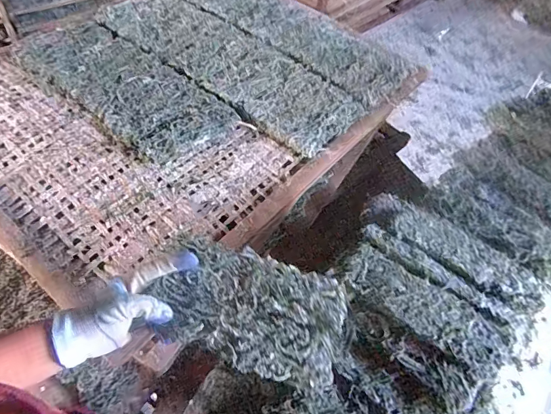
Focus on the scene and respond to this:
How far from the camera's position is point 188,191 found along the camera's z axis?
693 millimetres

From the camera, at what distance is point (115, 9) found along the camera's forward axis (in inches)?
40.74

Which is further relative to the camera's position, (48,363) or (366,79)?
(366,79)

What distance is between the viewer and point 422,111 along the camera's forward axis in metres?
2.547

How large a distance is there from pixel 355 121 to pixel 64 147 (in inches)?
23.45

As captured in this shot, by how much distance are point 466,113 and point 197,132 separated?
7.844ft

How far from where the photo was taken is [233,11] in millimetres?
1073

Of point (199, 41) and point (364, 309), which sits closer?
point (364, 309)

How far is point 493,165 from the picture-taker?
2.752 feet

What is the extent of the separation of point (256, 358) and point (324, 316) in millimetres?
88

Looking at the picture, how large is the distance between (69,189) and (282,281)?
1.444 feet

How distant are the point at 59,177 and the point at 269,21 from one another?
2.262 ft

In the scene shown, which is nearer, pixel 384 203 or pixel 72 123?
pixel 384 203

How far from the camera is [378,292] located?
20.80 inches

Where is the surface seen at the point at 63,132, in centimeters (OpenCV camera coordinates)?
(-41.7, -14.6, 74.1)

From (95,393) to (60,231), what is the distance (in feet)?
0.849

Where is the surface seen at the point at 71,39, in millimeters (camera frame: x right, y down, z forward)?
(-497, -410, 928)

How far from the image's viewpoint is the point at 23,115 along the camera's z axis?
0.765 m

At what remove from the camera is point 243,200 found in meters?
0.705

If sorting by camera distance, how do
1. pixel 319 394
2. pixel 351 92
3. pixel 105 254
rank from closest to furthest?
pixel 319 394 < pixel 105 254 < pixel 351 92

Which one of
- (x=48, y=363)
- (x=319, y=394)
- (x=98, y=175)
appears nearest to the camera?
(x=48, y=363)

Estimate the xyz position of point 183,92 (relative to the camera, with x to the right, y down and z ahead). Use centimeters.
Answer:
(-20.0, -24.7, 84.4)

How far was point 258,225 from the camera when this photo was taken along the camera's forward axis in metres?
0.674
